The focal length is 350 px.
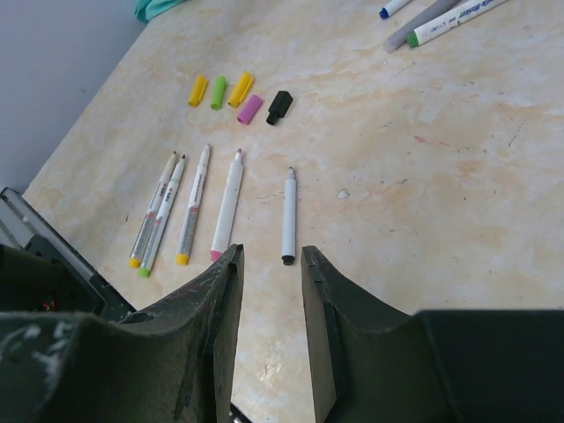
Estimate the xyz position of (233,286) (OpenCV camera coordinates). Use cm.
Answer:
(-1.7, 2.5, 12.0)

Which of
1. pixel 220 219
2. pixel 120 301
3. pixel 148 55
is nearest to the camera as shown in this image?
pixel 220 219

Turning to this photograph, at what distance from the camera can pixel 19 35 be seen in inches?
20.96

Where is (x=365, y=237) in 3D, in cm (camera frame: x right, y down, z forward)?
(5.7, 1.6, 23.5)

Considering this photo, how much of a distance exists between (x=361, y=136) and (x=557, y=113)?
0.12m

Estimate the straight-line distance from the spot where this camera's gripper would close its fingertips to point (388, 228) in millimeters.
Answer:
110

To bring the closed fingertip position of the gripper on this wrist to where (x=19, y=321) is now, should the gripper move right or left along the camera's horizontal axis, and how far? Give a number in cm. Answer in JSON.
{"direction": "left", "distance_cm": 2.3}

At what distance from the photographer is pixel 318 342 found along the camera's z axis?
0.09 metres

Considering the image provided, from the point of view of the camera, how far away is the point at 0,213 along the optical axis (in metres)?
0.54

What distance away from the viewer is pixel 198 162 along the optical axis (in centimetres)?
35.7

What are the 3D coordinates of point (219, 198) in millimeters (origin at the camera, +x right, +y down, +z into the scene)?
(-57, -14, 319)

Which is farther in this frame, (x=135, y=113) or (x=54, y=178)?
(x=54, y=178)

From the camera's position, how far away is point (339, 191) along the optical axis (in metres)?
0.26

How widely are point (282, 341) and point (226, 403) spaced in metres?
0.13

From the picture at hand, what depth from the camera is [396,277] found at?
214 millimetres

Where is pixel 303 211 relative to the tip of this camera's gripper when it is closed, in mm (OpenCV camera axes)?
(21, -22, 119)

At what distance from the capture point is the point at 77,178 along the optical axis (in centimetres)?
47.3

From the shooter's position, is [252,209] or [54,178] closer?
[252,209]

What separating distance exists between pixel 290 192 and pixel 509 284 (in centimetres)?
15.7

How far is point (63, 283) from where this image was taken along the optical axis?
0.36 meters

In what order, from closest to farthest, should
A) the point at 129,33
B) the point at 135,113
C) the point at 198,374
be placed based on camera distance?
the point at 198,374
the point at 135,113
the point at 129,33

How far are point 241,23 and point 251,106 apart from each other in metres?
0.17

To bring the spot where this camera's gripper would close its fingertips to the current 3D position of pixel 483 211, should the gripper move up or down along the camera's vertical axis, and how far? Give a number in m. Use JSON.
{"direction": "up", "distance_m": 0.022}

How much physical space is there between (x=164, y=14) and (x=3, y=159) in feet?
1.18

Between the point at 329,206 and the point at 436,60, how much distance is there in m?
0.15

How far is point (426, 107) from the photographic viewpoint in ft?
0.84

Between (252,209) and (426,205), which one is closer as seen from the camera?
(426,205)
